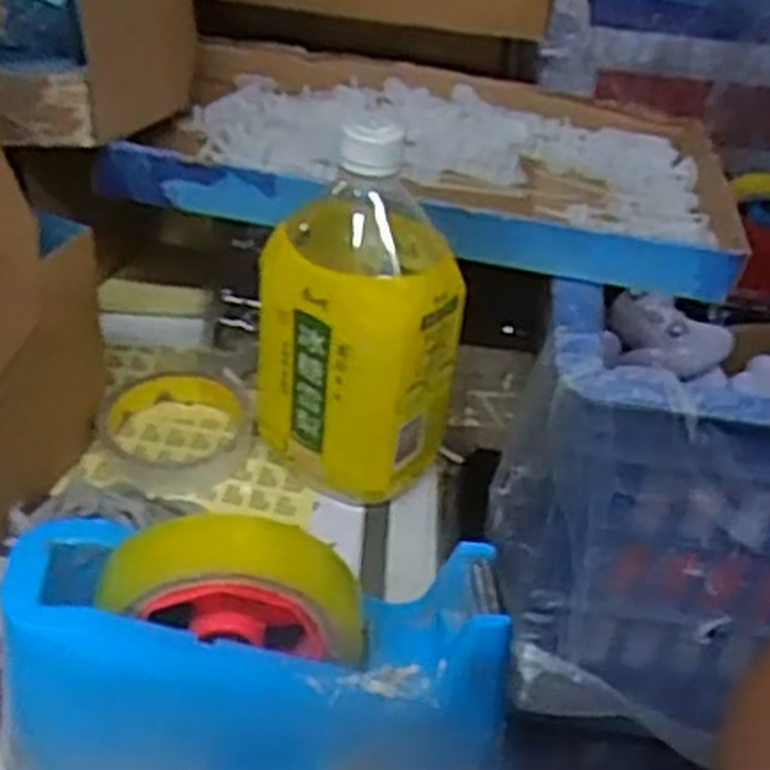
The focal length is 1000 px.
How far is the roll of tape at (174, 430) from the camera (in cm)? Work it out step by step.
Edge pixels: (98, 422), (252, 422)
True size ≈ 8.9 cm
Size in the image = 252 − 98 = 154 px
Distance = focal length × true size ÷ size in the image = 1000 × 8.9 ÷ 154 = 57.8 cm
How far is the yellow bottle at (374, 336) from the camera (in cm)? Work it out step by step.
Edge pixels: (369, 119), (360, 504)
True size ≈ 20.2 cm
Size in the image = √((369 − 360)² + (504 − 119)²) = 385 px
Distance = focal length × true size ÷ size in the image = 1000 × 20.2 ÷ 385 = 52.5 cm
